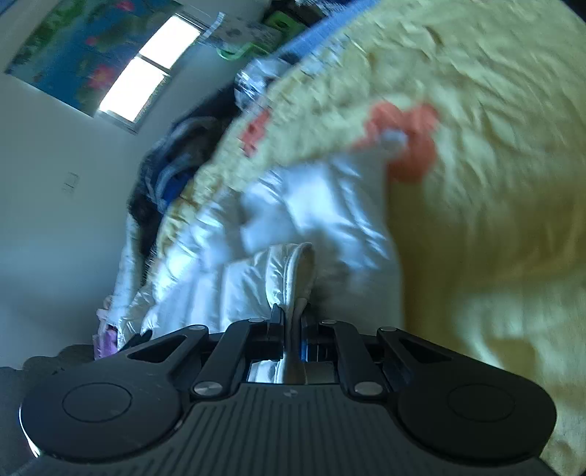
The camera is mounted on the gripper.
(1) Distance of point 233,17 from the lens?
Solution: 154.2 cm
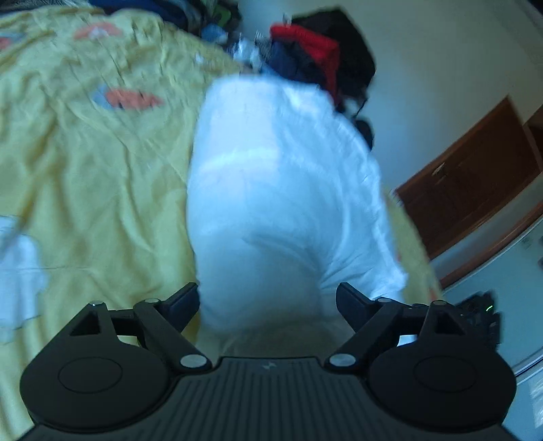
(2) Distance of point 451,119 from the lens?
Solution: 169.9 cm
